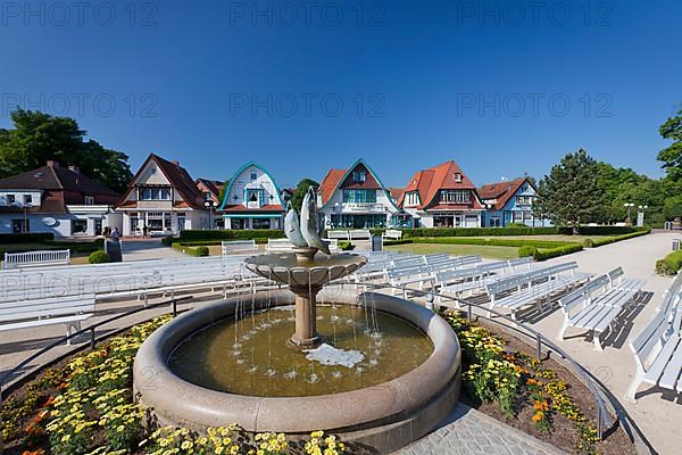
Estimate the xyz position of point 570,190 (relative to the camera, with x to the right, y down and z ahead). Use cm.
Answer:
(2961, -478, 3984)

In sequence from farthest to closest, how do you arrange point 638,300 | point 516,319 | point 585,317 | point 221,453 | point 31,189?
1. point 31,189
2. point 638,300
3. point 516,319
4. point 585,317
5. point 221,453

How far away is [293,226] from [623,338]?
7.42 meters

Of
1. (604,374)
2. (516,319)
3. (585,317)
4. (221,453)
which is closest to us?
(221,453)

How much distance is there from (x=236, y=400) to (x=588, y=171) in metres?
50.5

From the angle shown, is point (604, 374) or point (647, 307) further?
point (647, 307)

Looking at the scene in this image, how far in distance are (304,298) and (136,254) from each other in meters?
20.6

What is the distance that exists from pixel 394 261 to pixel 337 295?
5171 mm

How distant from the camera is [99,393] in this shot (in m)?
4.06

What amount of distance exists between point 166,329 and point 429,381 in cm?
434

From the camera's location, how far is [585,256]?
19.9 m

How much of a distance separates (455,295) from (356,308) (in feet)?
13.5

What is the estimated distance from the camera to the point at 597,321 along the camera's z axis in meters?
6.21

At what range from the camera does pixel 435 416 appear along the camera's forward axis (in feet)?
12.1

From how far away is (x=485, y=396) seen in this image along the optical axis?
4277 millimetres

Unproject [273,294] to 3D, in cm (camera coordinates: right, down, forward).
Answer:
(-172, 169, 782)

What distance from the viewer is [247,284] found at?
11.7m

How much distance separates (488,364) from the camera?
15.4ft

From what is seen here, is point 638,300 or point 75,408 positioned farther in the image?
point 638,300

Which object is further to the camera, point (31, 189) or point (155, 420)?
point (31, 189)

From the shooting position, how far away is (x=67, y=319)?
20.4 ft

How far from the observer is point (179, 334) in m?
5.58

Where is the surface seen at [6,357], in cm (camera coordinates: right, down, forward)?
(-622, 242, 573)
